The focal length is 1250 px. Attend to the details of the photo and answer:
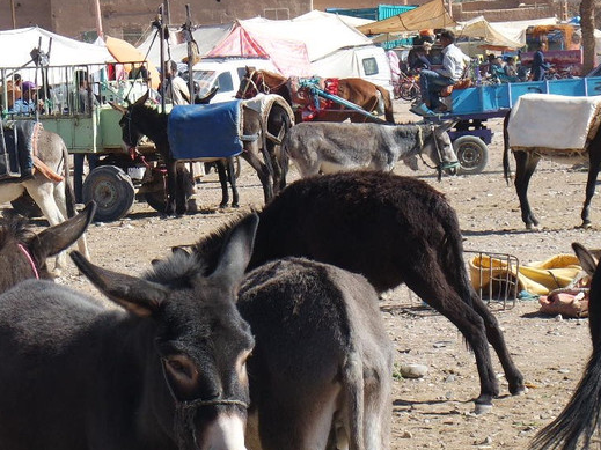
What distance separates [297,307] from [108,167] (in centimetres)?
1461

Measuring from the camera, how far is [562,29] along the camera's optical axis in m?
52.5

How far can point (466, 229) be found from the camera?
15.8 meters

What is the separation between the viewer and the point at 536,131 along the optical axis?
645 inches

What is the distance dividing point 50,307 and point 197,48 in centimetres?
3571

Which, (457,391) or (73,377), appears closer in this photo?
(73,377)

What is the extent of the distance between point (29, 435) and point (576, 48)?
47.9 m

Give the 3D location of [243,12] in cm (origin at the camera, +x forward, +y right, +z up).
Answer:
(5700, -260, 972)

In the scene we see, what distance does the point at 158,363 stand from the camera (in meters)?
3.63

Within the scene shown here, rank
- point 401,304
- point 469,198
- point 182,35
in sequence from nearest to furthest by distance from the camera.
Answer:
1. point 401,304
2. point 469,198
3. point 182,35

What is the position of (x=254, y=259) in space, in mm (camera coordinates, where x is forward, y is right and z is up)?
(7633, -284, -213)

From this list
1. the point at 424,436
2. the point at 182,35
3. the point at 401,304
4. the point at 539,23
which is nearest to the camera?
the point at 424,436

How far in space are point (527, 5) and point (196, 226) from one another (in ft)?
171

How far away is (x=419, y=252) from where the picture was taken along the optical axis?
7913 mm

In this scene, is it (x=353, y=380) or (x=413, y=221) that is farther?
(x=413, y=221)

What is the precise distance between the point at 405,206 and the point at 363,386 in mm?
3891

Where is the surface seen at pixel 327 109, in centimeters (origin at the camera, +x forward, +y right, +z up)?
(2423, 51, 224)

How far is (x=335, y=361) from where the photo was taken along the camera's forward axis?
4061mm

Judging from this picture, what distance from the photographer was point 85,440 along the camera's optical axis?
12.9 feet

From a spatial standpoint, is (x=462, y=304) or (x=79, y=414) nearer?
(x=79, y=414)

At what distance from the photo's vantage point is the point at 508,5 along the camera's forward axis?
67.4 meters

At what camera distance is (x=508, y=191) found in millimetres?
19725

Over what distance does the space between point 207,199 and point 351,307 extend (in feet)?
55.7
